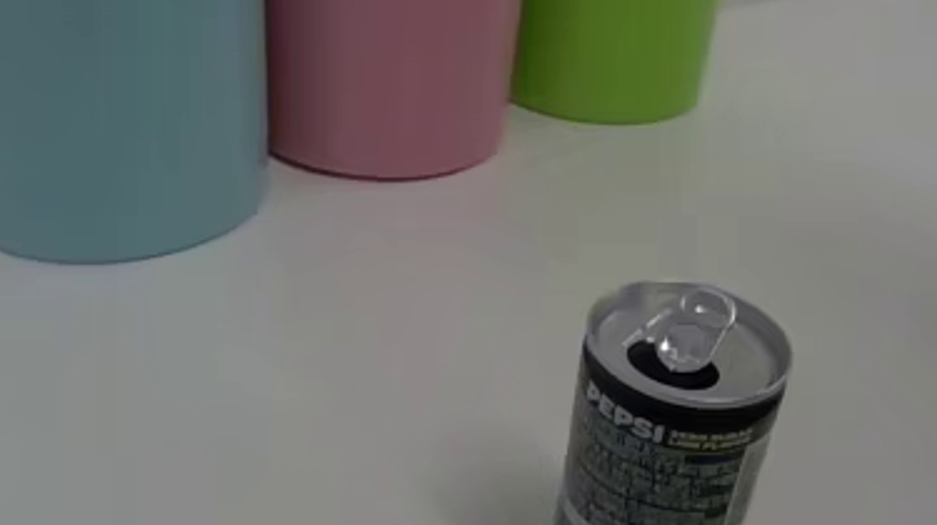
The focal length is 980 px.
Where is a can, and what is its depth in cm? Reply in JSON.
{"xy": [673, 421], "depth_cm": 23.3}
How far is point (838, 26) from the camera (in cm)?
82.6
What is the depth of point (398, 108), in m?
0.508
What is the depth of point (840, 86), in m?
0.708
